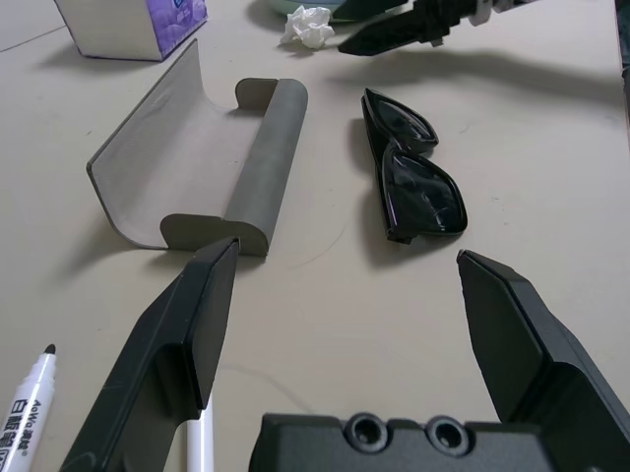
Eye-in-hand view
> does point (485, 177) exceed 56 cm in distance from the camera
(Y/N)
N.
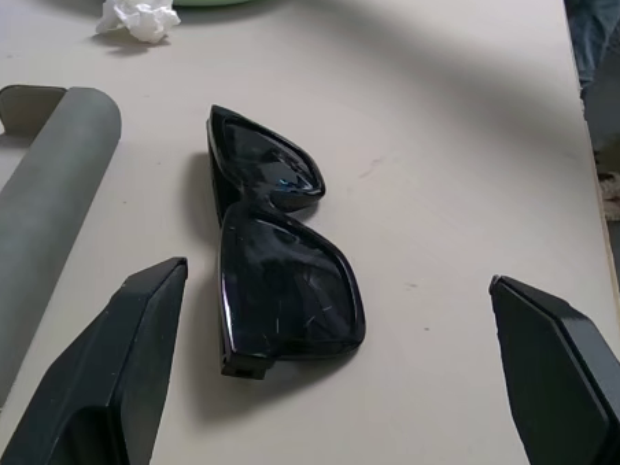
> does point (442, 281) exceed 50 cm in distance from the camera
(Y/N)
N.
